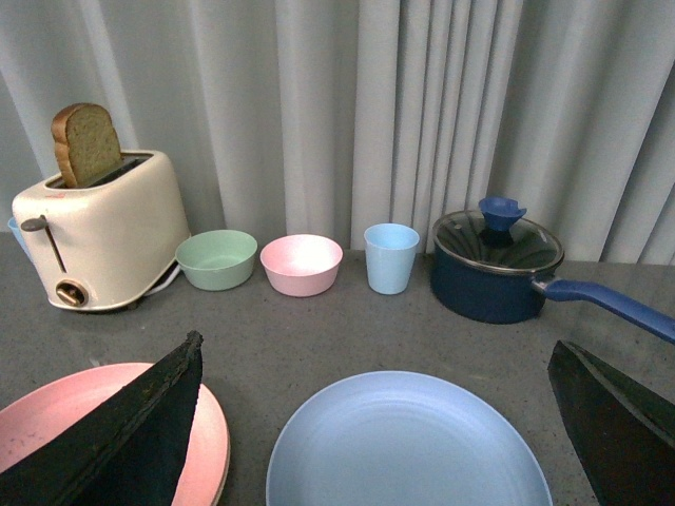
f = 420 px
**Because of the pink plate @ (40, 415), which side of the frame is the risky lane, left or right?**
Left.

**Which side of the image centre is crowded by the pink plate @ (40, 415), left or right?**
Left.

